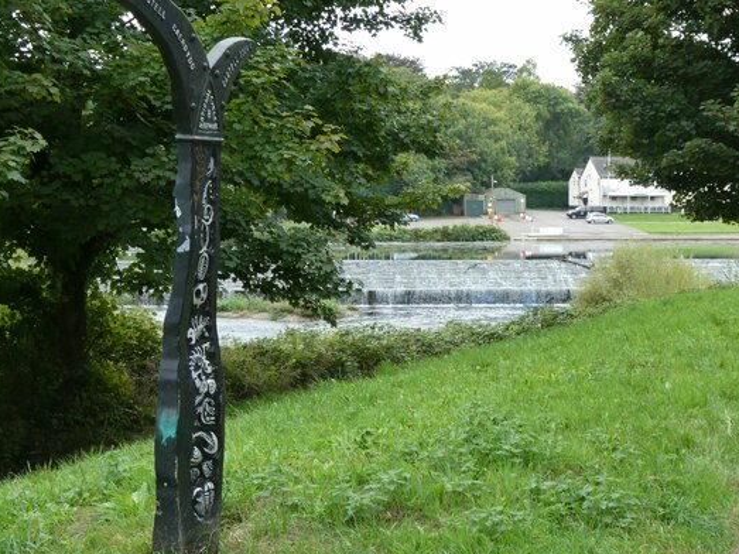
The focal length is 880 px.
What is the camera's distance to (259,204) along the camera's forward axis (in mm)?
11511

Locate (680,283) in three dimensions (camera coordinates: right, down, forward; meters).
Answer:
(7.95, 0.16, 22.49)

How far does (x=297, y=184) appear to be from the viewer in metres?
11.4

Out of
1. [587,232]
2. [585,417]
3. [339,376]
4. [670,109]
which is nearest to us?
[585,417]

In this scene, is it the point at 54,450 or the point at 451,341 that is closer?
the point at 54,450

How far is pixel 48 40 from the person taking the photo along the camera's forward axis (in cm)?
896

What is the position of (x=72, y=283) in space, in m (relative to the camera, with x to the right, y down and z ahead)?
(-4.10, 0.09, 12.26)

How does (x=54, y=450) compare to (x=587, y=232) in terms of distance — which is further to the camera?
(x=587, y=232)

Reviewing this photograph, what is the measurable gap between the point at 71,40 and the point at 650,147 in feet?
46.9

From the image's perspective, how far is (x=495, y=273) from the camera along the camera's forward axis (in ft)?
109

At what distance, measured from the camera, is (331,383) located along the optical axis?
11237 millimetres

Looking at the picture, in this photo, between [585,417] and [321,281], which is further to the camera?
[321,281]

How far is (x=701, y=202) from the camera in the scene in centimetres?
2046

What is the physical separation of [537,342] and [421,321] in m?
12.3

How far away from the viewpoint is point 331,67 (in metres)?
12.6

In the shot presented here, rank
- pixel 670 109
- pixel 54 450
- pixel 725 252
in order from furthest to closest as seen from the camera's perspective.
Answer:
pixel 725 252 → pixel 670 109 → pixel 54 450

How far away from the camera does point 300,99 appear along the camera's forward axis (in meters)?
11.9

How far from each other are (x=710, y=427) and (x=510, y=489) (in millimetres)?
2203

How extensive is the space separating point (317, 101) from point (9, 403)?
227 inches

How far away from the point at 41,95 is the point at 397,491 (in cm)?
554

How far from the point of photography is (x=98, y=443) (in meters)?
11.5

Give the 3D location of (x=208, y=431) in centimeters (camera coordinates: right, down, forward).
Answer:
(-77, 74, 423)

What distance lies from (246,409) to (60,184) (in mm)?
3401
